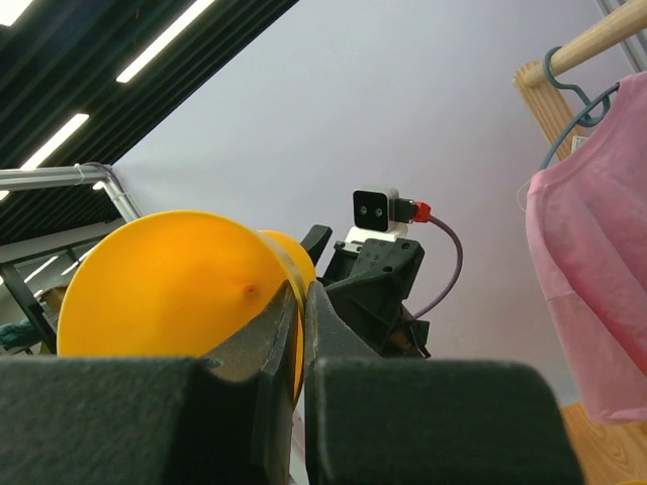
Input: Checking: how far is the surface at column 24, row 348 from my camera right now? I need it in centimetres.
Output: About 385.4 cm
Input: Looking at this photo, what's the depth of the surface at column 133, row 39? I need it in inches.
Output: About 90.6 in
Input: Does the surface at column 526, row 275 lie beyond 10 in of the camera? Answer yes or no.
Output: Yes
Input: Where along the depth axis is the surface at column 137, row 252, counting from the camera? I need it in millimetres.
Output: About 136 mm
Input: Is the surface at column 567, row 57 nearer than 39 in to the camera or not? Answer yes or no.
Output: Yes
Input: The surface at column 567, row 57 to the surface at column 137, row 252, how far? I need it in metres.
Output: About 0.524 m
